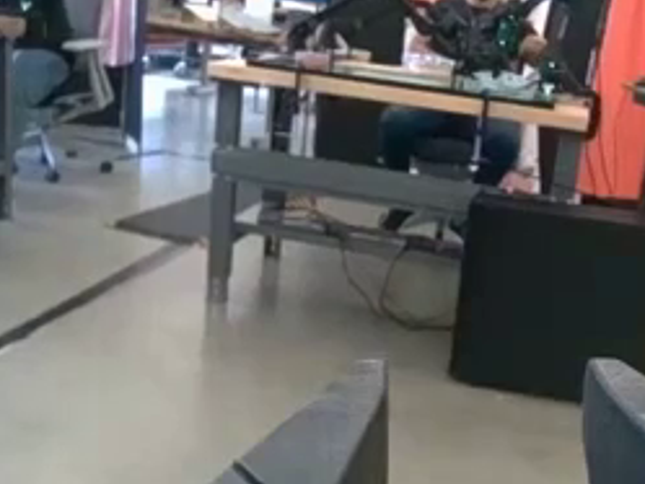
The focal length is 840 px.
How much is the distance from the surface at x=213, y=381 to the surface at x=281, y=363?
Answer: About 0.24 metres.
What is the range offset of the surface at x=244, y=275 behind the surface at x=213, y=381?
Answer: About 0.89 metres.
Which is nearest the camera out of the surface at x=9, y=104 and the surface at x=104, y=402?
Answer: The surface at x=104, y=402.
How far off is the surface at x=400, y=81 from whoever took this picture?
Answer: About 2.54 metres.
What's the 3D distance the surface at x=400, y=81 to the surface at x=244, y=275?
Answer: About 1.09 metres.
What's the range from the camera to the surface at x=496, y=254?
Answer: About 2.42 metres.
